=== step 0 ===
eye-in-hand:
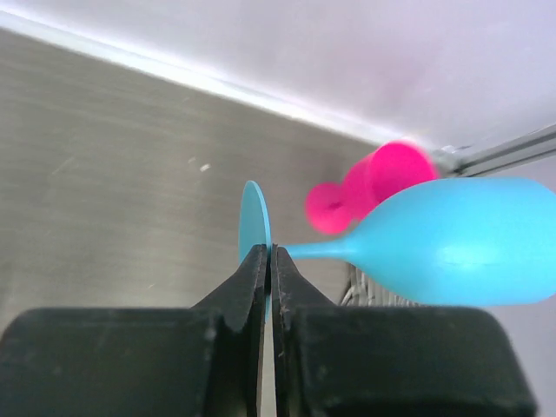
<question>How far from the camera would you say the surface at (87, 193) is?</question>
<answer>roughly 15.8 in</answer>
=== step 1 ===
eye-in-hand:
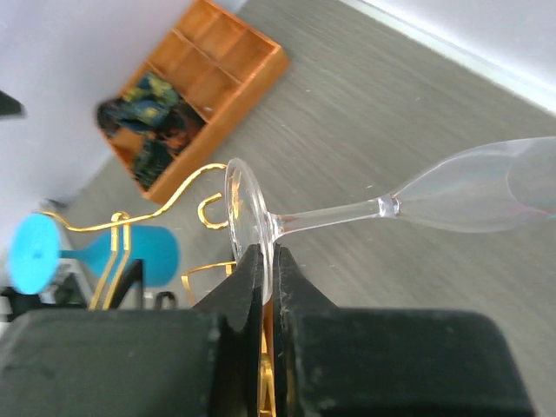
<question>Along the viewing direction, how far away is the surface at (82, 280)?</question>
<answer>roughly 26.6 in</answer>
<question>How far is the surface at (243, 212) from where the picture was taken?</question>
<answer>roughly 6.5 in</answer>
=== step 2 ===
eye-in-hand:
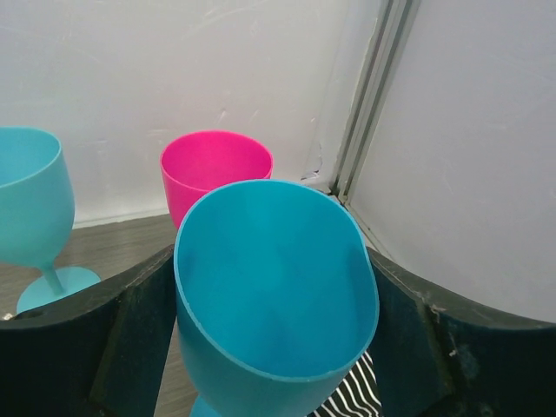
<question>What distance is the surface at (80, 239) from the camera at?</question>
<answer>roughly 15.5 in</answer>
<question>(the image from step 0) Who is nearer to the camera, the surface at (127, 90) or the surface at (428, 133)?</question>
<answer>the surface at (127, 90)</answer>
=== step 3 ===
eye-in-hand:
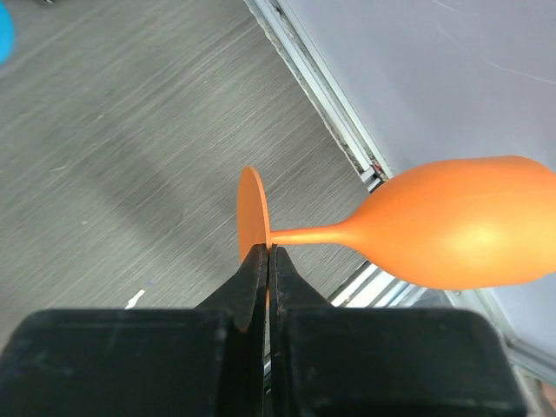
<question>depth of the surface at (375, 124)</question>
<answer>roughly 16.4 in</answer>
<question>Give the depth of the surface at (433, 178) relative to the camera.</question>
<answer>roughly 6.1 in</answer>
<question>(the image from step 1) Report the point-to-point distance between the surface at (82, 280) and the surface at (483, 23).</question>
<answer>roughly 31.0 in</answer>
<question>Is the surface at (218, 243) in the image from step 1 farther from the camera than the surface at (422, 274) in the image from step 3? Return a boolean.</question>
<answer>true</answer>
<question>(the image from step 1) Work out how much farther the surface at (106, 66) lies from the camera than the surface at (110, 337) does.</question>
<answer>roughly 25.2 in</answer>
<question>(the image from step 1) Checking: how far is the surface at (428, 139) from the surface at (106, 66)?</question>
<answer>roughly 24.1 in</answer>
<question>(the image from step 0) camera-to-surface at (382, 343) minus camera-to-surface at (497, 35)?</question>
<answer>roughly -11.9 in</answer>
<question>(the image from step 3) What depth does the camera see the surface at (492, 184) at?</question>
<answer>roughly 5.8 in</answer>
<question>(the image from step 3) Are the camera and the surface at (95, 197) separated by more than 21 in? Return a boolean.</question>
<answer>false</answer>
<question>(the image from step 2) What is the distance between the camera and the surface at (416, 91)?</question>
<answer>roughly 15.8 in</answer>
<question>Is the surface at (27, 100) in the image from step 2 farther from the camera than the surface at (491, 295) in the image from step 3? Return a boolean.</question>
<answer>false</answer>
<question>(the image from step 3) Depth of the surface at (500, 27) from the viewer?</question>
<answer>roughly 9.1 in</answer>
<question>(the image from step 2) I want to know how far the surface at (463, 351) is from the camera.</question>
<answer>roughly 2.6 in</answer>
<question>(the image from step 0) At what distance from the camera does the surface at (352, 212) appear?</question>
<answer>roughly 15.0 in</answer>
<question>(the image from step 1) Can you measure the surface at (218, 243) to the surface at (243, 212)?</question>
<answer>roughly 16.2 in</answer>
